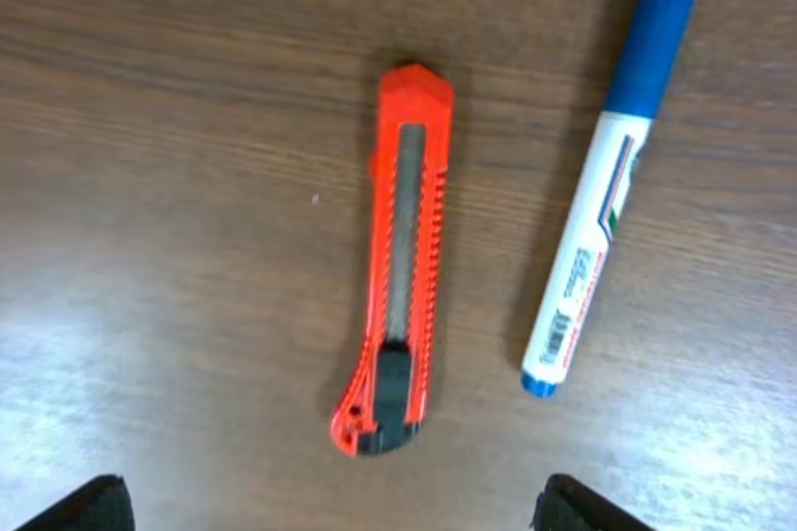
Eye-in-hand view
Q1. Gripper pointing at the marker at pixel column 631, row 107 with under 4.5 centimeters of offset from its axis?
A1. no

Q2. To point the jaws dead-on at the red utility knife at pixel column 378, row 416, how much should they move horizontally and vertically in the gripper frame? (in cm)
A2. 1.6 centimeters right, 6.1 centimeters down

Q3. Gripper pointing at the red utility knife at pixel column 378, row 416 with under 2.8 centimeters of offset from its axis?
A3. no

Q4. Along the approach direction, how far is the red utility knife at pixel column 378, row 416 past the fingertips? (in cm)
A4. 10.4 centimeters

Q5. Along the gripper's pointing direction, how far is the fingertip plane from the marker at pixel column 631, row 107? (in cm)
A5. 10.5 centimeters

